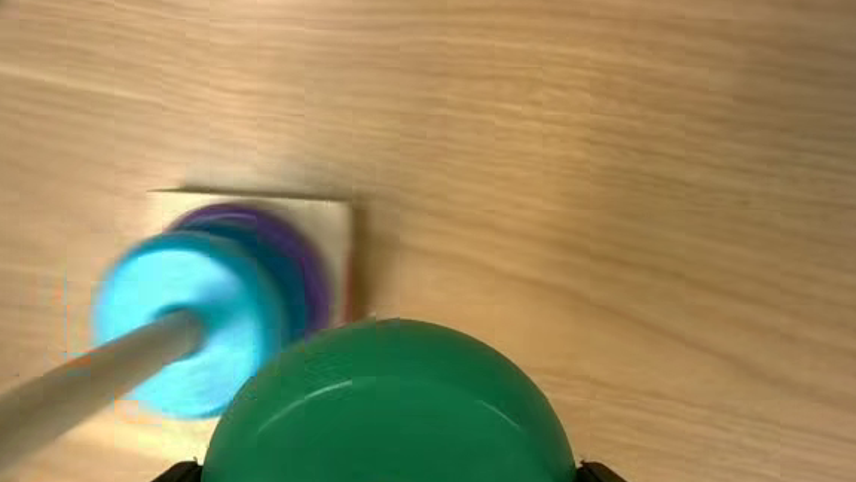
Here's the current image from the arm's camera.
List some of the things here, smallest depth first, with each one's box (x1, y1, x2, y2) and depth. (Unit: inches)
1. blue ring: [94, 232, 290, 418], 7.1 in
2. blue ring: [180, 223, 309, 341], 8.0 in
3. purple ring: [171, 202, 331, 335], 8.5 in

